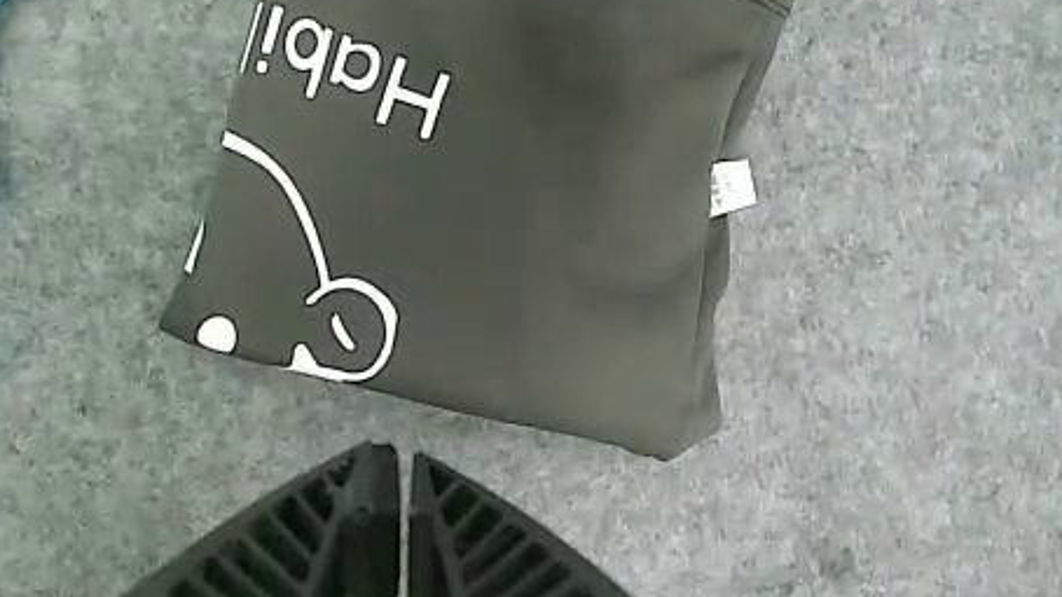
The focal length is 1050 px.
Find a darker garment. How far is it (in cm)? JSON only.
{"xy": [511, 40], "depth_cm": 29.6}
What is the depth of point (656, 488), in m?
0.328
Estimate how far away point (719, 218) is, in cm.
31.0
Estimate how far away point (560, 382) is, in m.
0.295
